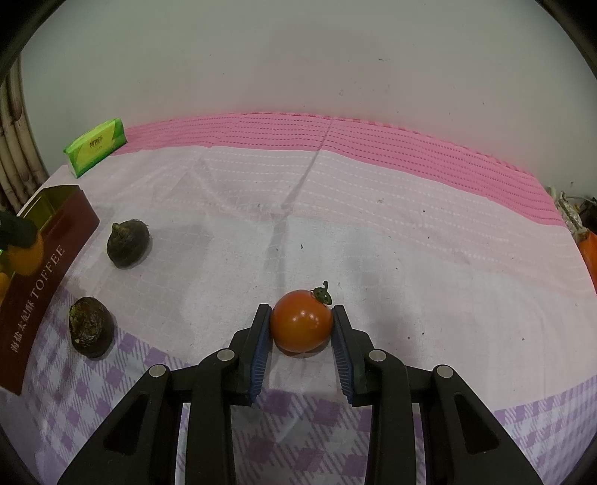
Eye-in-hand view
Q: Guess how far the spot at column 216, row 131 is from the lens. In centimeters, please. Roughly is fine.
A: 31 centimeters.
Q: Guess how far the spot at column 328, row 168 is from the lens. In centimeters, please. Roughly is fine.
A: 23 centimeters.
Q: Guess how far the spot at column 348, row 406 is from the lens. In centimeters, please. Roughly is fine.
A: 10 centimeters.
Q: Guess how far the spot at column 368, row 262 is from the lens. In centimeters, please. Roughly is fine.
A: 15 centimeters.
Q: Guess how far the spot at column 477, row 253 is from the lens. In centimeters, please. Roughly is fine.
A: 16 centimeters.
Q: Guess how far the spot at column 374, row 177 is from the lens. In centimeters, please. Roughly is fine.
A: 23 centimeters.
